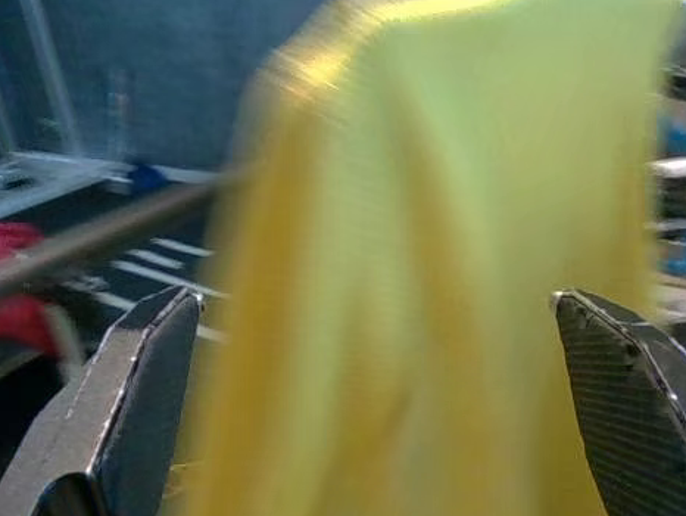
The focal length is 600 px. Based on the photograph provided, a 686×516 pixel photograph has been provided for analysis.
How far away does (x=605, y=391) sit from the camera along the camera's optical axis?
0.090 meters

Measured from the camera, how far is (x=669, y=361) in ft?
0.264

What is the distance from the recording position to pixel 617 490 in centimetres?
8.7

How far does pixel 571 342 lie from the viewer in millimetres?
105

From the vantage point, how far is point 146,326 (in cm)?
8.8

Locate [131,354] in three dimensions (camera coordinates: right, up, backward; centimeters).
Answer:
(-2.8, -1.3, -8.1)

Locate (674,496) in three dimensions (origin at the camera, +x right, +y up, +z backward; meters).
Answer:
(0.040, -0.029, -0.074)

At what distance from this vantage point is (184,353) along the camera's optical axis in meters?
0.106

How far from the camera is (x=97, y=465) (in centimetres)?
6.6

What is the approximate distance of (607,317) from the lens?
0.303ft

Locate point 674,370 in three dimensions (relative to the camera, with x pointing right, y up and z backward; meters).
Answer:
(0.043, -0.015, -0.079)

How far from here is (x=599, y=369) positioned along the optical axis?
9.3cm
